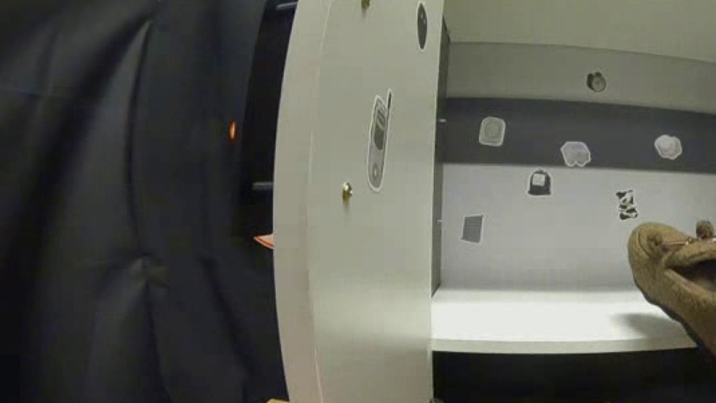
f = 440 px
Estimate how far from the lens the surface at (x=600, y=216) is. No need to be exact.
652 mm.
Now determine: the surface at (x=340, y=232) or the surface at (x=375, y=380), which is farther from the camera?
The surface at (x=375, y=380).
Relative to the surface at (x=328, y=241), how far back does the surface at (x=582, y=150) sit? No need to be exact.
484 mm.
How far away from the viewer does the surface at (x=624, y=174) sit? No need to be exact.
640 mm.
